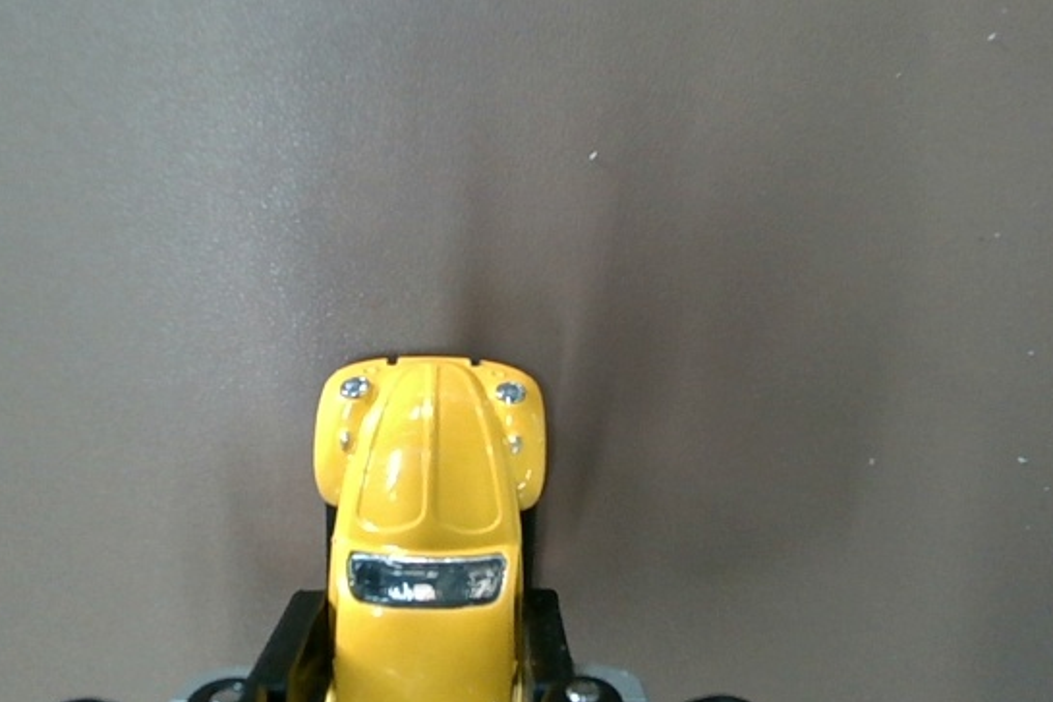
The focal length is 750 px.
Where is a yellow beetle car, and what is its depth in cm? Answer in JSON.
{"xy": [427, 443], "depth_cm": 13.4}
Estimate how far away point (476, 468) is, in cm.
13.5
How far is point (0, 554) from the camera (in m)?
0.167
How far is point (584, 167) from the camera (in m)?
0.157
